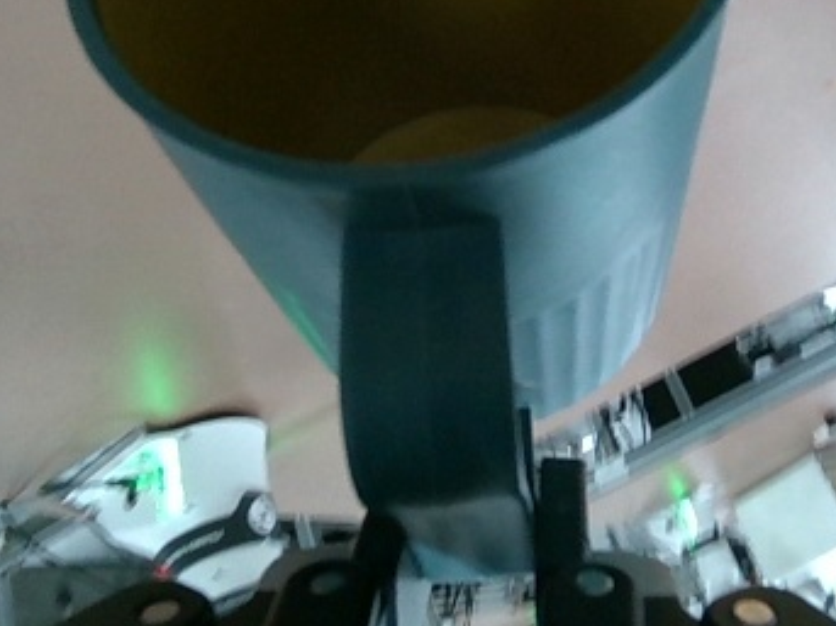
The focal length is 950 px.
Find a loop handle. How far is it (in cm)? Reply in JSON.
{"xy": [430, 359], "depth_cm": 9.9}
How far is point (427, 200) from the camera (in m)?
0.10
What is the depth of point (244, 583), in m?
1.00
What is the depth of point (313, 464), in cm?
132.0
